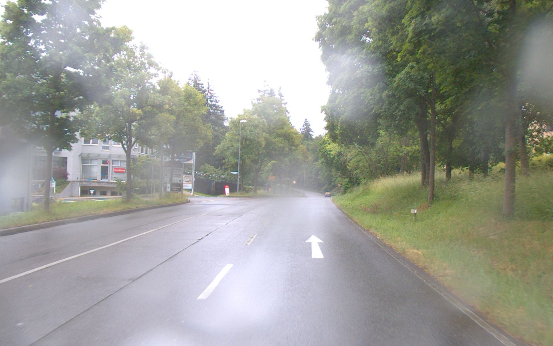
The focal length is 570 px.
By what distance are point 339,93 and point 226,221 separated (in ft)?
51.2

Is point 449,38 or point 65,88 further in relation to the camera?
point 65,88

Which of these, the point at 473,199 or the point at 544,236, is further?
the point at 473,199

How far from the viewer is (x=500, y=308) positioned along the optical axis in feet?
21.9

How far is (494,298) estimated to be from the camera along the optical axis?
7.18 meters

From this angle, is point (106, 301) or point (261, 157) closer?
point (106, 301)

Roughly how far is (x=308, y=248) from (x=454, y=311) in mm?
6167

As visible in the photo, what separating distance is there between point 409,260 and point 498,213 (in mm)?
4484

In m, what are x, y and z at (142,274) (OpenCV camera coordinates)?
(-2.12, 1.53, 9.10)

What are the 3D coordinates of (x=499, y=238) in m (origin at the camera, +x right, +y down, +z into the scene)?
(5.36, 1.51, 13.36)

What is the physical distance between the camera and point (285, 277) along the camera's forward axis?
9.25 m

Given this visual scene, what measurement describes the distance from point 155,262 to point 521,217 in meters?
9.07

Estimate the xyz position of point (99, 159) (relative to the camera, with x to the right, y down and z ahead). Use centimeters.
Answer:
(-2174, -160, 7092)

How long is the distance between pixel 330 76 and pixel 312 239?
19.7 metres

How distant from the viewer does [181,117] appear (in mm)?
39148

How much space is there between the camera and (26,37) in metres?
20.5

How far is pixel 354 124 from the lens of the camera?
34828mm

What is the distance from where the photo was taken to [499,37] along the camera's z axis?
43.5 feet

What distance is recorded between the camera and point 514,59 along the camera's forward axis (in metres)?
12.7

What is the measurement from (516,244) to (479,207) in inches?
233

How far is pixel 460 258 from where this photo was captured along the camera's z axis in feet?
35.8

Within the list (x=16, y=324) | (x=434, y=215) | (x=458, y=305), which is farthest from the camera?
(x=434, y=215)

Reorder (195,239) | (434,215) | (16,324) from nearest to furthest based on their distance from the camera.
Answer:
(16,324) < (195,239) < (434,215)
